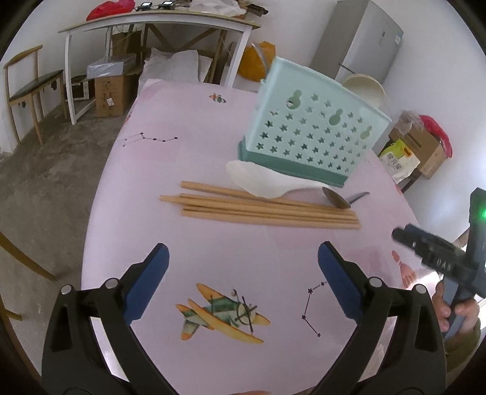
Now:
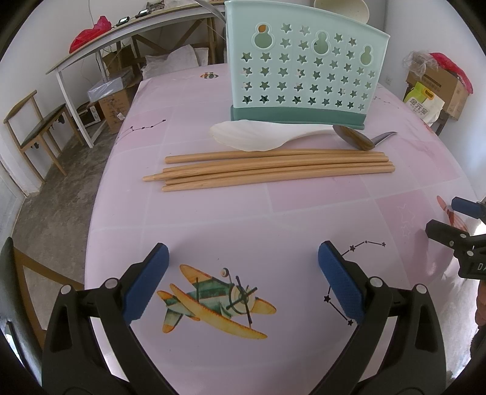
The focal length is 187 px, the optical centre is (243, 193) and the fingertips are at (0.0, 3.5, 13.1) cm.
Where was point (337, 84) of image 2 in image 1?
[335, 150]
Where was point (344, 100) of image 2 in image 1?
[335, 163]
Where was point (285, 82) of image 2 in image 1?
[295, 140]
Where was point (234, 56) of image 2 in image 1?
[264, 108]
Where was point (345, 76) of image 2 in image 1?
[343, 145]
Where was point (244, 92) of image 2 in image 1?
[260, 140]
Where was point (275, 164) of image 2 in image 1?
[276, 212]
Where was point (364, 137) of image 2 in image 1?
[343, 200]
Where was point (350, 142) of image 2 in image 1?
[332, 201]
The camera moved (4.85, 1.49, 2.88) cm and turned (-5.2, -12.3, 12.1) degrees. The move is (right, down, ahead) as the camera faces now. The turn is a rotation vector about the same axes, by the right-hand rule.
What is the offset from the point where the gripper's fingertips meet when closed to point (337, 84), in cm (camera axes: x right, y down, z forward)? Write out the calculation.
In image 1: (335, 150)
Lens distortion: too large to triangulate
Depth ≈ 16.3 cm
Right of the camera ≈ 10.5 cm
Down from the camera ≈ -12.3 cm
From the fingertips = (right, down, depth) - fingertips = (10.5, -12.3, 16.3) - (0.0, 3.5, 13.1) = (10.5, -15.8, 3.2) cm
Between the fingers? no
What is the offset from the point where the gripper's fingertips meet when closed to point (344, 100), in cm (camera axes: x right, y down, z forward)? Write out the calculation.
In image 1: (335, 163)
Lens distortion: too large to triangulate
Depth ≈ 17.9 cm
Right of the camera ≈ 12.0 cm
Down from the camera ≈ -11.2 cm
From the fingertips = (right, down, depth) - fingertips = (12.0, -11.2, 17.9) - (0.0, 3.5, 13.1) = (12.0, -14.7, 4.8) cm
Between the fingers? no
